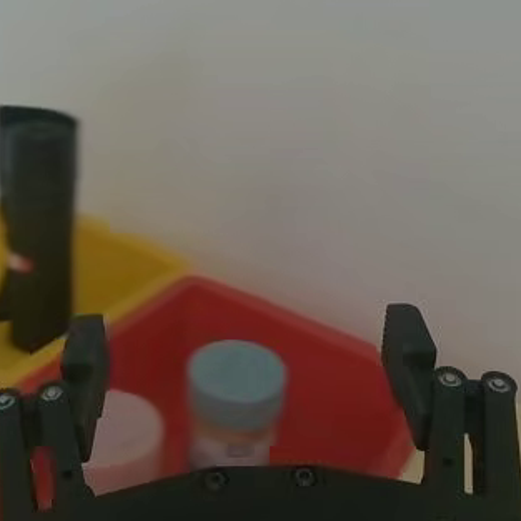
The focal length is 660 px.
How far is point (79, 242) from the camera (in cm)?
46.9
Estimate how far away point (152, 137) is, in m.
0.481
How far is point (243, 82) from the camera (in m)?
0.422
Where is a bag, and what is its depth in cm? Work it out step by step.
Position in the image: (32, 233)
Edges: (3, 228), (73, 231)
Size in pixels = √((73 − 3)² + (231 − 228)²) = 70 px
Real size ≈ 4.1 cm
Distance from the camera = focal length × real size ÷ size in pixels = 660 × 4.1 ÷ 70 = 38.7 cm
